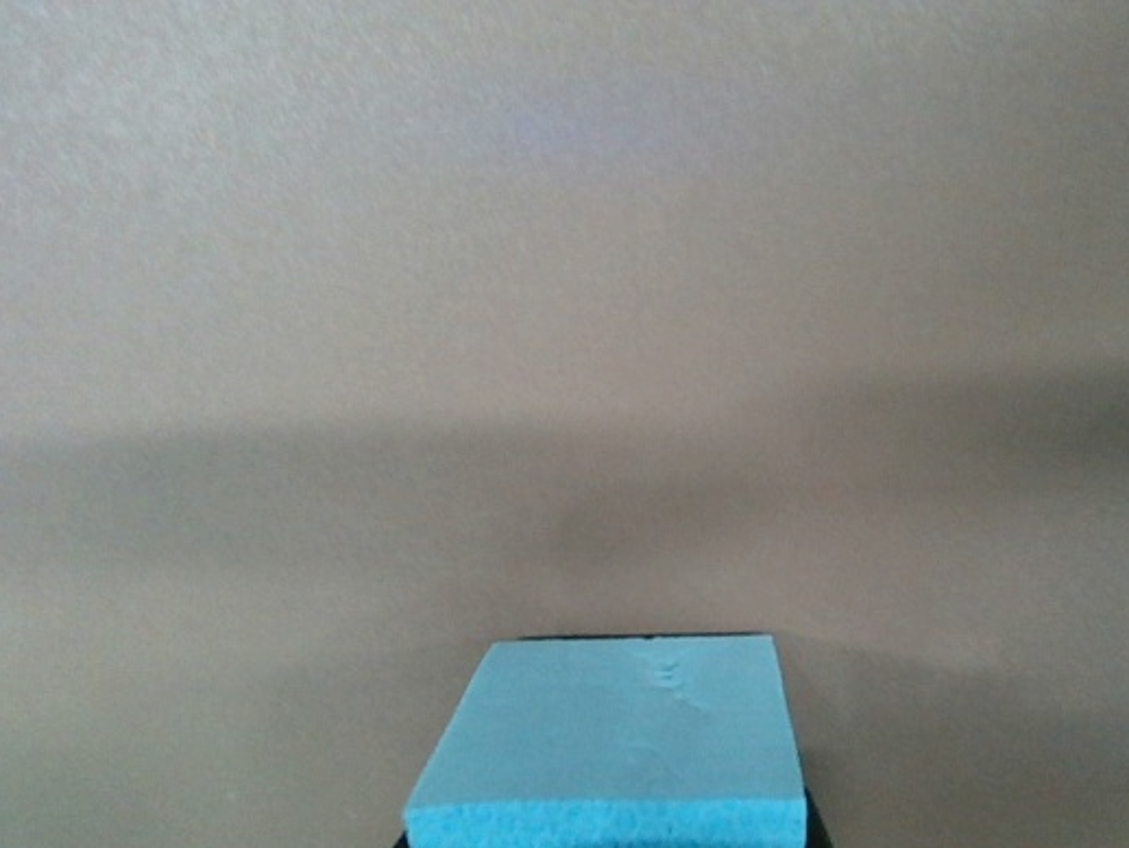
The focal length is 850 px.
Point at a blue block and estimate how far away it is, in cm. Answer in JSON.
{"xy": [607, 812], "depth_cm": 11.9}
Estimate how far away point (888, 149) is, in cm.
14.9
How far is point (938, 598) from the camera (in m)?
0.175
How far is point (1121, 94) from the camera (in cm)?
14.4
